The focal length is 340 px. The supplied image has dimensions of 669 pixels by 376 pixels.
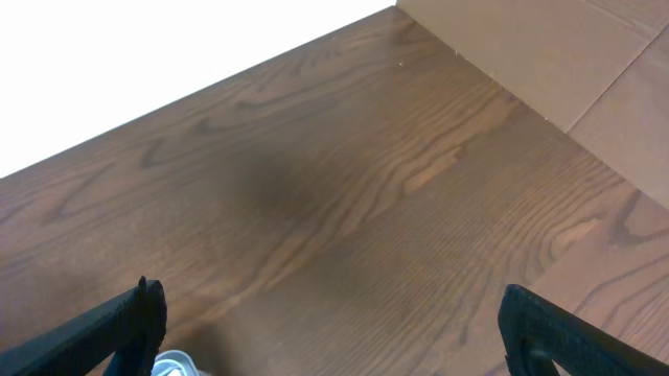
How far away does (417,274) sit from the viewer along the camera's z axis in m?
0.417

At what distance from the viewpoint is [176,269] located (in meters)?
0.414

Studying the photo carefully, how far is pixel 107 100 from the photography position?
490 mm

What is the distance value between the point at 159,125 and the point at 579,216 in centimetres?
62.8

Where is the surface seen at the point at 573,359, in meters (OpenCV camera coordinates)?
(0.049, 0.035, 0.067)

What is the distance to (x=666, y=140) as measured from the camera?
43.0cm

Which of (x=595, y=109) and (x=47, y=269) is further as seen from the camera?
(x=595, y=109)

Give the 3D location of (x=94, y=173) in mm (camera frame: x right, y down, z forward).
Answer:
(-339, -18, 481)

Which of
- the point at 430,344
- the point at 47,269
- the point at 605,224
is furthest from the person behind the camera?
the point at 605,224

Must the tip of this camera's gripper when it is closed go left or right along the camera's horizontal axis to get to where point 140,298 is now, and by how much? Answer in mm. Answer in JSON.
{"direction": "left", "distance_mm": 47}

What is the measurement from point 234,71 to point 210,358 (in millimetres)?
452

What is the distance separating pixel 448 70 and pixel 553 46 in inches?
6.48

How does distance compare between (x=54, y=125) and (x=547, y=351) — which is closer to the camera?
(x=547, y=351)

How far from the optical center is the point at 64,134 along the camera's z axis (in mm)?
487

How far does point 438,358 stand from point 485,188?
241mm

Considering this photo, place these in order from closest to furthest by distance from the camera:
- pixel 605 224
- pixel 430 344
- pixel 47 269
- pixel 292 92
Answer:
pixel 430 344 < pixel 47 269 < pixel 605 224 < pixel 292 92

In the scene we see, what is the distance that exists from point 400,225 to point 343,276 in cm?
10.4

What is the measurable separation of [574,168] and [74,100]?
724mm

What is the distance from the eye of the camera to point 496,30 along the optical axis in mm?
550

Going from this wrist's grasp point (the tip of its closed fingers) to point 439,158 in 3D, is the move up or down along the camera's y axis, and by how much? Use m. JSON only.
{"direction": "up", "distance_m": 0.078}

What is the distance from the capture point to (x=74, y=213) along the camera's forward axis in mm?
449

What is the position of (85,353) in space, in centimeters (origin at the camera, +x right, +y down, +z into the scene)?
(-4.8, 3.3, 6.6)

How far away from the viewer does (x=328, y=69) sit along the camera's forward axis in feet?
1.981

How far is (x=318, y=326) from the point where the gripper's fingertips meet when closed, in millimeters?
315

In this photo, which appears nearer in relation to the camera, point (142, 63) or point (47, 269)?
point (47, 269)

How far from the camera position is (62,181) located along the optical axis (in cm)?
47.4

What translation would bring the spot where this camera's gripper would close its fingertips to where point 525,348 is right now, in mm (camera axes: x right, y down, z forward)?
(49, 6, -11)
